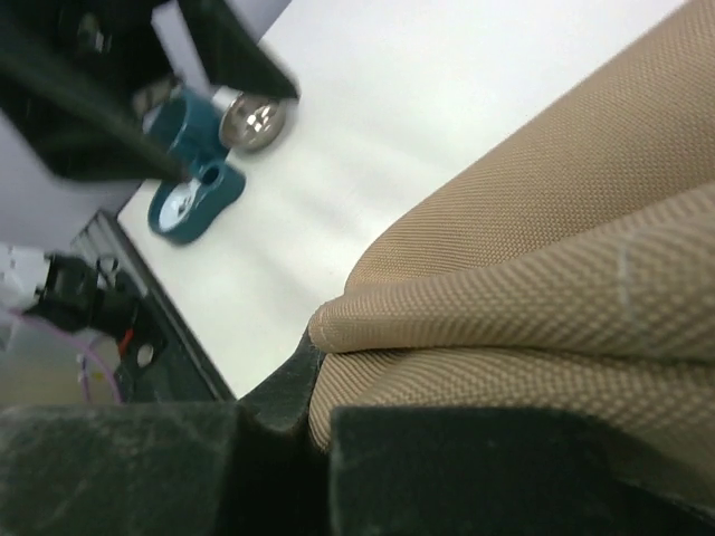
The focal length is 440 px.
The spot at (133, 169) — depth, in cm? 21.5 cm
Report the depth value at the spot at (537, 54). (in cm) 49.3 cm
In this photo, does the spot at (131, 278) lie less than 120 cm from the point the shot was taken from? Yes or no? yes
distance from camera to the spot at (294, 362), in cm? 10.4 cm
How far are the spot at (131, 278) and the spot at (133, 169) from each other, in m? 0.544 m
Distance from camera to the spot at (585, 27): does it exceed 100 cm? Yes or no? no
